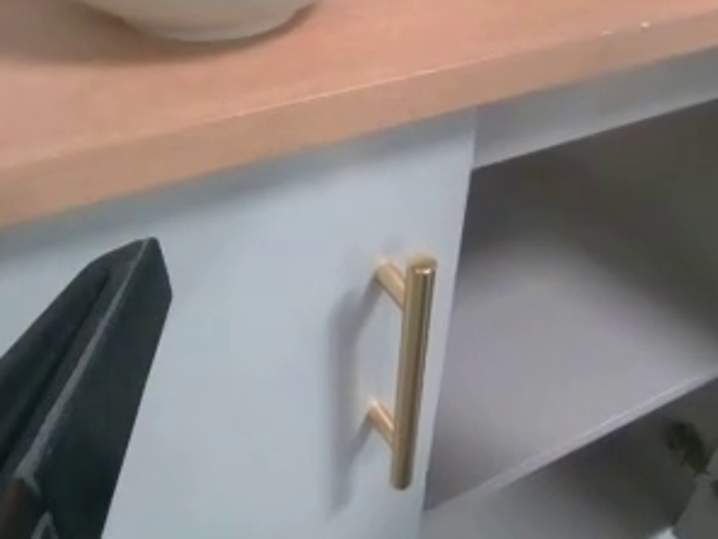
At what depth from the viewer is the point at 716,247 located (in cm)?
77.7

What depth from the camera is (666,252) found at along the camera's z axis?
807 mm

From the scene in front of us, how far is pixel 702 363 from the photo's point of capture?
27.62 inches

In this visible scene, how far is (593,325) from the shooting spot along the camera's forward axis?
2.351 feet

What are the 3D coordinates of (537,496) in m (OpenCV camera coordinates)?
(0.213, 0.269, 0.913)

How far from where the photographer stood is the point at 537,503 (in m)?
0.907

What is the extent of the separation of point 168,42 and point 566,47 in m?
0.150

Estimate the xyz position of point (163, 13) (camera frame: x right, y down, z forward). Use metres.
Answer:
(-0.062, -0.082, 0.261)

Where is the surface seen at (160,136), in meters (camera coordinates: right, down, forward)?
(-0.059, -0.040, 0.241)

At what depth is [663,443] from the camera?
0.928 meters

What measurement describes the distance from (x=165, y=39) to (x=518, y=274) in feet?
1.720

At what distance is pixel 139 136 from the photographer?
23.9cm

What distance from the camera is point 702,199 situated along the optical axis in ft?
2.550

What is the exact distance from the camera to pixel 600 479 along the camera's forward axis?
94.6 centimetres
